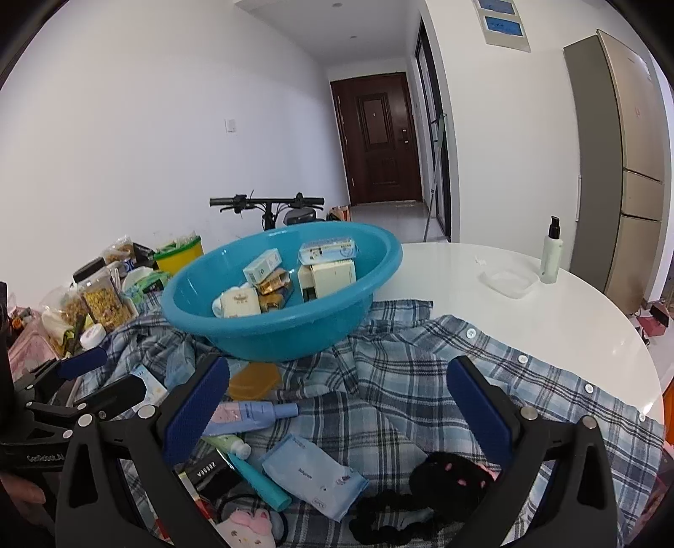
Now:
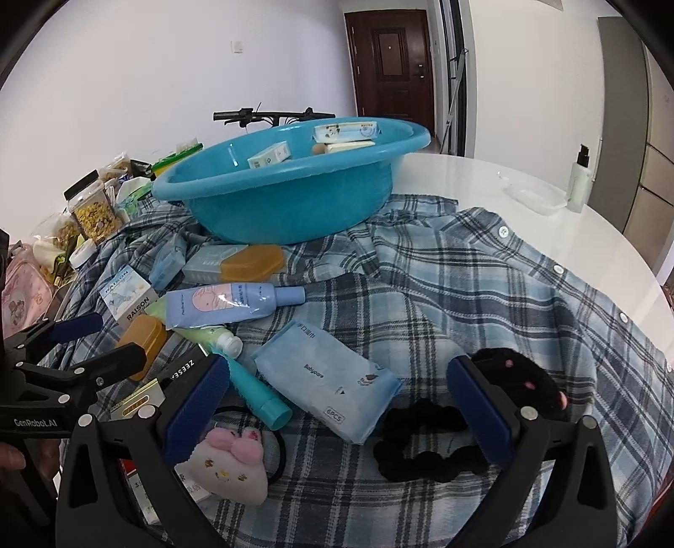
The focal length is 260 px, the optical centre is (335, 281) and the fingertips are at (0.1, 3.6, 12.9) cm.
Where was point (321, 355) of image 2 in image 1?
[310, 461]
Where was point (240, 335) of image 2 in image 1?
[248, 441]
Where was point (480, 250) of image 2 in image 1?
[445, 359]
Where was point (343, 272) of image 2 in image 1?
[328, 391]
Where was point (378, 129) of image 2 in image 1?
[356, 248]
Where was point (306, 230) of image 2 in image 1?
[297, 350]
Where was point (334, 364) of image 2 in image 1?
[319, 468]
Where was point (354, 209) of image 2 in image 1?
[338, 328]
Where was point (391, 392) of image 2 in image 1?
[360, 488]
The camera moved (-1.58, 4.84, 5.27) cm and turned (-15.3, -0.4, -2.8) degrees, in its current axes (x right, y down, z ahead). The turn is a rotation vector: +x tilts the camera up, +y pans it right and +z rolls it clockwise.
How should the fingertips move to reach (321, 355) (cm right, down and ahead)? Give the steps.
Match in image 1: (310, 461)
Lens distortion: too large to triangulate
Depth by eye ~ 14.3 cm
Right of the camera = (x - centre x) * depth / focal length = (321 - 335) * 14.3 / 260 = -0.8 cm
Down from the camera = (y - centre y) * depth / focal length = (355 - 281) * 14.3 / 260 = 4.1 cm
From the fingertips = (right, down, depth) - fingertips = (-0.8, 4.1, 14.3) - (0.1, 3.6, 12.9) = (-0.9, 0.5, 1.4) cm
If I closed now, would that point be between the fingertips? maybe
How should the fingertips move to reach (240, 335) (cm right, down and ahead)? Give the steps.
Match in image 1: (248, 441)
Lens distortion: too large to triangulate
Depth by eye ~ 18.7 cm
Right of the camera ~ -7.3 cm
Down from the camera ~ 4.1 cm
From the fingertips = (right, down, depth) - fingertips = (-7.3, 4.1, 18.7) - (0.1, 3.6, 12.9) = (-7.4, 0.5, 5.8) cm
If I closed now, would that point be between the fingertips? no
